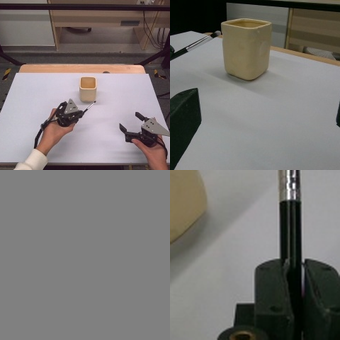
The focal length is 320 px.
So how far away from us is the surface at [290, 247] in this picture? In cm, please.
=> 9.2 centimetres
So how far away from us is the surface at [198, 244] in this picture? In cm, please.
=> 22.9 centimetres
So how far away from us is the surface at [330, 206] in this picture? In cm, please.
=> 24.0 centimetres
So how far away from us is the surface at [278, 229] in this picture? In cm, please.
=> 23.0 centimetres
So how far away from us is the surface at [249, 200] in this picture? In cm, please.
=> 25.1 centimetres
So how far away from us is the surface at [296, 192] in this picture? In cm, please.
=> 9.4 centimetres
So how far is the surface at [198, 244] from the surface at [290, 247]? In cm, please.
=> 14.6 centimetres
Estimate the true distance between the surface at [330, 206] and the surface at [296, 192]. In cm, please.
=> 15.3 centimetres
